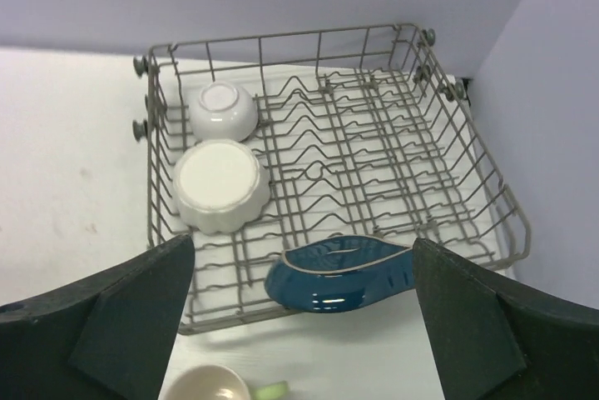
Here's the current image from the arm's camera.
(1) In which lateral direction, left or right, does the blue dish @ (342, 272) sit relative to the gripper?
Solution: right
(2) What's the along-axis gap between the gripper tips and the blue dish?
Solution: The blue dish is 9.7 cm ahead.
